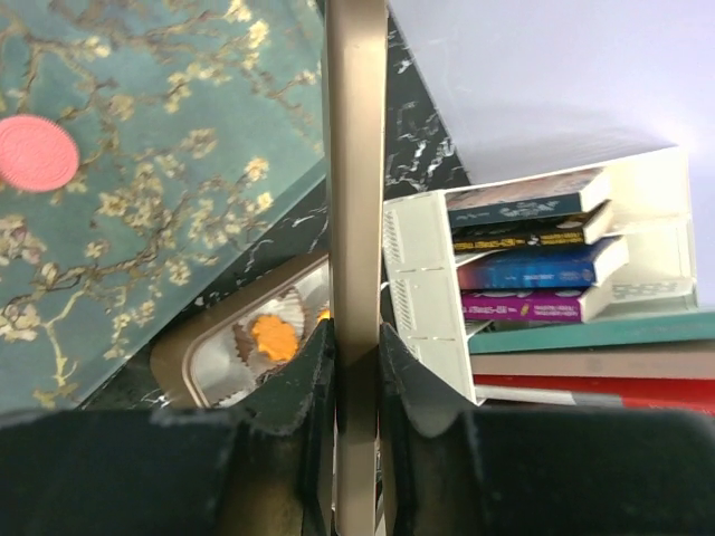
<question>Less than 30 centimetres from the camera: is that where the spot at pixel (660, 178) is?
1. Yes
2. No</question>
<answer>2</answer>
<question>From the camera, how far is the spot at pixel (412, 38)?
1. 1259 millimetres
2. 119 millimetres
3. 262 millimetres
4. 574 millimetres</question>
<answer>4</answer>
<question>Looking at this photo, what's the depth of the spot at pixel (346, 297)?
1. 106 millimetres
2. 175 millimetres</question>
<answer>1</answer>
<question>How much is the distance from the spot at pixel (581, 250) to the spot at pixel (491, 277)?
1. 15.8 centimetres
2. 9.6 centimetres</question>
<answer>2</answer>
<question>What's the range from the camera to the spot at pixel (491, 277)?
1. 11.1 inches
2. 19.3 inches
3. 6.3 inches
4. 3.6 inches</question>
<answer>2</answer>
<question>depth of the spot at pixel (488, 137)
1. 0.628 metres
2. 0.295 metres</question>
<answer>1</answer>
